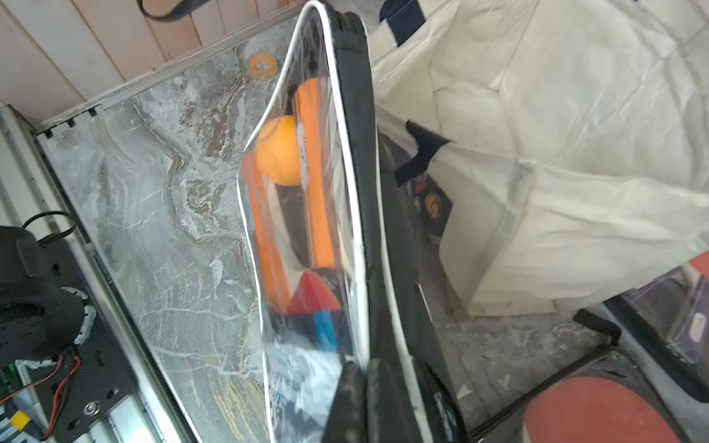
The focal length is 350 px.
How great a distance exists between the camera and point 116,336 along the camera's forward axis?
39.5cm

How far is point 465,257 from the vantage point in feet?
1.083

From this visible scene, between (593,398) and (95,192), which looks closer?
(593,398)

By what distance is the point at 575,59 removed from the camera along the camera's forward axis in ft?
1.199

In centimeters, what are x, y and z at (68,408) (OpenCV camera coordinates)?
(-26.6, 16.0, 36.1)

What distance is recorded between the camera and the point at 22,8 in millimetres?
430

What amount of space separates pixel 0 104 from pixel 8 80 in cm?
3.9

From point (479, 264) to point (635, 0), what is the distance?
27.0cm

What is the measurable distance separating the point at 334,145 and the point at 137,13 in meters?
0.588

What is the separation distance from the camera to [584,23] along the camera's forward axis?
33.8cm

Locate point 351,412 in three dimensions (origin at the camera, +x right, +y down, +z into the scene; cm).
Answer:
(0.0, 3.4, 7.2)

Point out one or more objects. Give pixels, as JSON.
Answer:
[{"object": "orange ball", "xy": [279, 156]}]

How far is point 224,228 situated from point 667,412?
52.4cm

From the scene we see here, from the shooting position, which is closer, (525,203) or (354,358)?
(354,358)

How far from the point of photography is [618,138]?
332 millimetres

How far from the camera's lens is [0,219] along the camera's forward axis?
439 millimetres

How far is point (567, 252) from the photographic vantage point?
0.899 feet

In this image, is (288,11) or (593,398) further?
(288,11)
